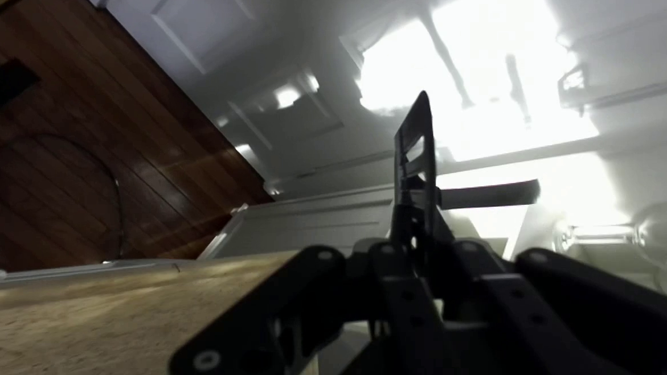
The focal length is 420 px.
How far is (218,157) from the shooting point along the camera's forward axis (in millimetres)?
1561

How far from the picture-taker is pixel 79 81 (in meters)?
1.27

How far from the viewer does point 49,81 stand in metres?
1.22

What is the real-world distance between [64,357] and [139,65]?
121.9 cm

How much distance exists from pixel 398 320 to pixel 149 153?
1.45m

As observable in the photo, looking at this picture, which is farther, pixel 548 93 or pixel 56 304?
pixel 548 93

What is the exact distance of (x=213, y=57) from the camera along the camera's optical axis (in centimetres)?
126.8

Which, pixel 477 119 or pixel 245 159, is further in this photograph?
pixel 245 159

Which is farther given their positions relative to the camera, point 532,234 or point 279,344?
point 532,234

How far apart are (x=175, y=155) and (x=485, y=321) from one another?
147.9cm

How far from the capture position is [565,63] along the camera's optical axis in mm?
763

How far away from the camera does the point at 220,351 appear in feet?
0.29

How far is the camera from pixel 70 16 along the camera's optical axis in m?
1.27

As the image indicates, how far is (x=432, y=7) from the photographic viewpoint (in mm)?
813

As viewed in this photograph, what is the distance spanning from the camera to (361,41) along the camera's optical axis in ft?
3.14

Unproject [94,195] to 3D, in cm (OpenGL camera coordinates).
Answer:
(-72.3, -2.4, -127.0)

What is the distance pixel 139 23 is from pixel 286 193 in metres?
0.76

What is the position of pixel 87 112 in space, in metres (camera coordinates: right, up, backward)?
(-0.751, 0.230, -1.279)

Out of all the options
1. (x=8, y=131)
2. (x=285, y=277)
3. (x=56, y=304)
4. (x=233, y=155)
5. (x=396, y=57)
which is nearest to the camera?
(x=285, y=277)

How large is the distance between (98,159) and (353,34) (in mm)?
877

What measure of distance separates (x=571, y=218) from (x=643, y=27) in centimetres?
36.2

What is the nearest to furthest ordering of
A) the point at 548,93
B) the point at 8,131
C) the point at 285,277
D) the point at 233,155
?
1. the point at 285,277
2. the point at 548,93
3. the point at 8,131
4. the point at 233,155

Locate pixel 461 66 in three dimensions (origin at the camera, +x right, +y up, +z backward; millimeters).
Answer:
(268, 256, -876)
